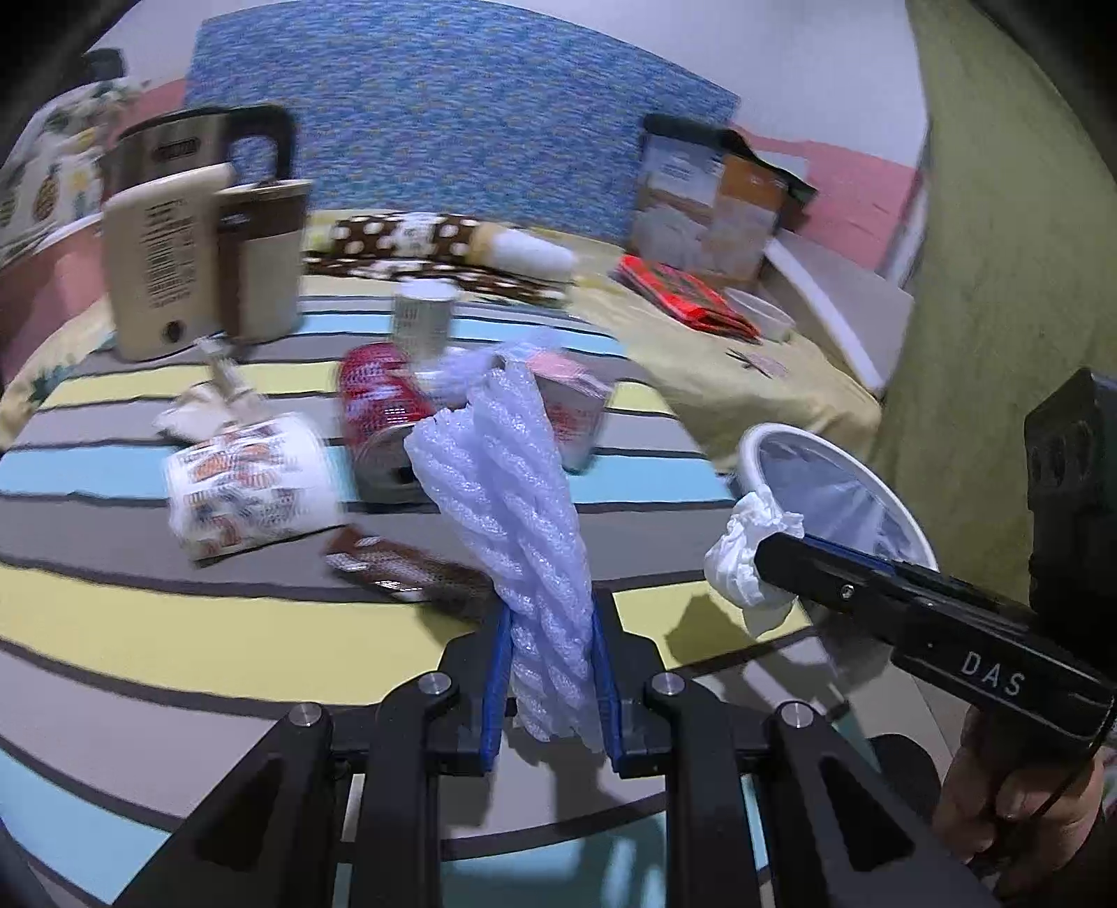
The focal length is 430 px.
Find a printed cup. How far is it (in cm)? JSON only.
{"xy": [252, 489], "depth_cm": 15.3}
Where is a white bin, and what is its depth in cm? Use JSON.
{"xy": [908, 517], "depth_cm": 34.2}
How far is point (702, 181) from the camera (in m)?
0.97
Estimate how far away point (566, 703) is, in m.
0.10
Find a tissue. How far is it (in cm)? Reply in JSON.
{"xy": [744, 559], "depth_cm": 14.7}
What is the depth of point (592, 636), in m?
0.10
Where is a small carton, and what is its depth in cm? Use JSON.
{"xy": [570, 406], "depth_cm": 23.7}
